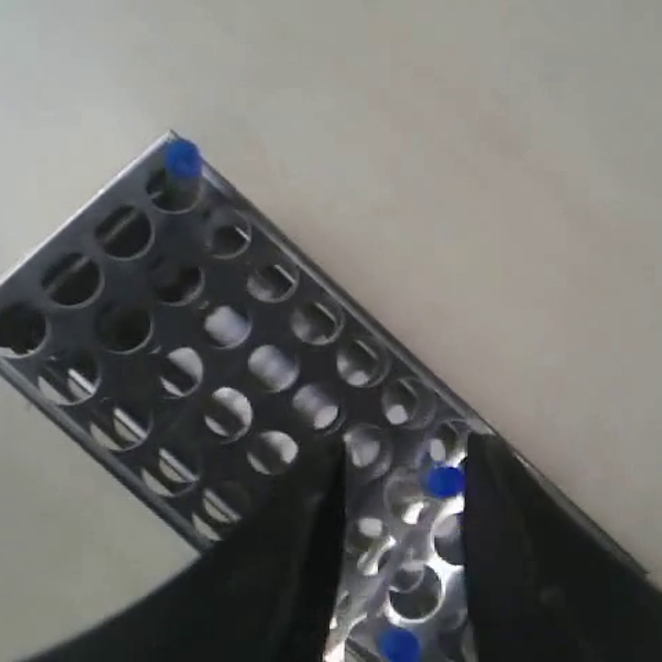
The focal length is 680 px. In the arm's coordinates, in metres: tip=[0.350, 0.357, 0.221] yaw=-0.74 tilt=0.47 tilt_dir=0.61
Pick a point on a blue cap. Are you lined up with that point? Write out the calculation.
Blue cap: pixel (404, 642)
Going straight down, the gripper lands at: (358, 418)
Error right in the image ≈ 0.015 m
Error up in the image ≈ -0.073 m
Image right, in the arm's axes = (cos(yaw), sin(yaw)) = (cos(-0.74), sin(-0.74)) = (0.738, -0.674)
Image up, in the arm's axes = (-sin(yaw), cos(yaw)) = (0.674, 0.738)
Move = error right * image right + error up * image up = 0.015 * (0.738, -0.674) + (-0.073) * (0.674, 0.738) = (-0.038, -0.064) m
Goal = tip + move = (0.350, 0.357) + (-0.038, -0.064) = (0.312, 0.293) m
Distance to move = sqrt((-0.038)^2 + (-0.064)^2) = 0.074 m
Lined up (within 0.02 m)? 0.074 >= 0.02, so no
